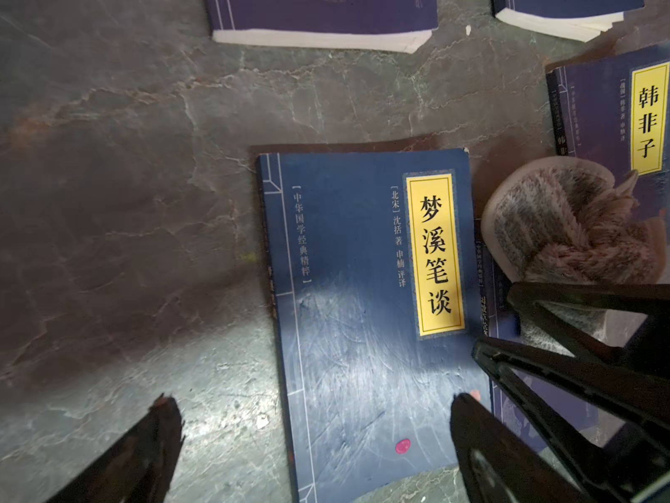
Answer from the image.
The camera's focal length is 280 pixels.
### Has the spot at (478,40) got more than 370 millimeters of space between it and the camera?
No.

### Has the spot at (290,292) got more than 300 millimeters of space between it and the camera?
No.

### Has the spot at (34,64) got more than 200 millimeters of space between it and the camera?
No.

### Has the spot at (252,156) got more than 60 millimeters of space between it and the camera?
Yes.

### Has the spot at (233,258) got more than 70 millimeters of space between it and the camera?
Yes.

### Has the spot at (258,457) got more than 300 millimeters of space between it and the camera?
No.

